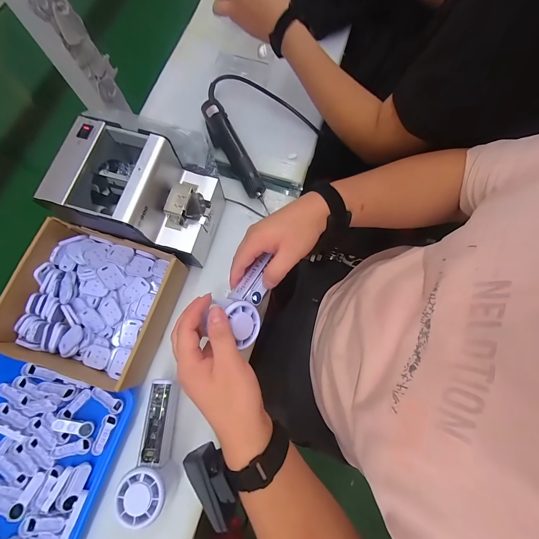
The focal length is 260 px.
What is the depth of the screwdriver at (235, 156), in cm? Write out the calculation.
Opposite edges: (206, 100), (268, 214)
Actual span parallel to the image plane ≈ 22.8 cm
Apparent span = √((268 - 206)² + (214 - 100)²) = 130 px
Distance = focal length × actual span / apparent span = 260 × 22.8 / 130 = 45.6 cm
